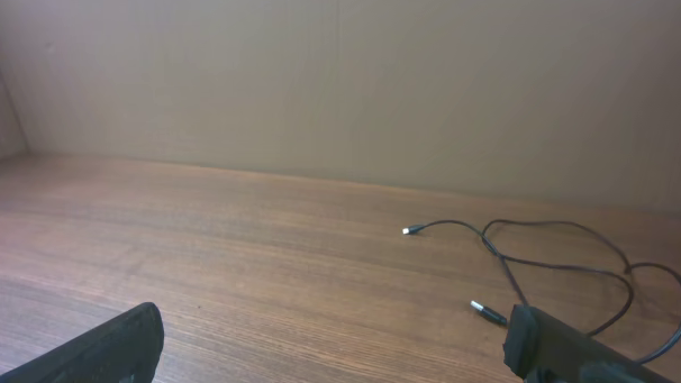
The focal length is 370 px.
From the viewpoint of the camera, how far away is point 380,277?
414 mm

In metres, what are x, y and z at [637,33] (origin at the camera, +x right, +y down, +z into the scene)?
(0.384, -0.205, 0.465)

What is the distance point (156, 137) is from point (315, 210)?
440 millimetres

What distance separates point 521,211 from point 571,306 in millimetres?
206

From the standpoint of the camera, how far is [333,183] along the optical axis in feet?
2.179

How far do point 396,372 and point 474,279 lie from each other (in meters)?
0.158

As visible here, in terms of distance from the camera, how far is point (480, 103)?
0.558m

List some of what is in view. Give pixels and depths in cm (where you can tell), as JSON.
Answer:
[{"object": "plain wall", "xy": [344, 79], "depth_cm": 60.6}, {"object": "looped cable", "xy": [546, 240]}]

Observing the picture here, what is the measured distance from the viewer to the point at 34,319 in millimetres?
366

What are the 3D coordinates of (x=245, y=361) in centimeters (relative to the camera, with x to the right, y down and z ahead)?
(-8.2, 14.7, 31.6)

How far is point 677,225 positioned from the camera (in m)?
0.500

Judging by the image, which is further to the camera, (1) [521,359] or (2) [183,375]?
(2) [183,375]

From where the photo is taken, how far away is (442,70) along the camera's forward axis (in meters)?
0.555

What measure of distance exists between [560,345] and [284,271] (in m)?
0.376

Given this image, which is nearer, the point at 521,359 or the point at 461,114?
the point at 521,359

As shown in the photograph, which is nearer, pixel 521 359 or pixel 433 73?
pixel 521 359

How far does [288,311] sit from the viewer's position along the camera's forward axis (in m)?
0.369

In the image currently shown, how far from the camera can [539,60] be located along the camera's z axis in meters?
0.510
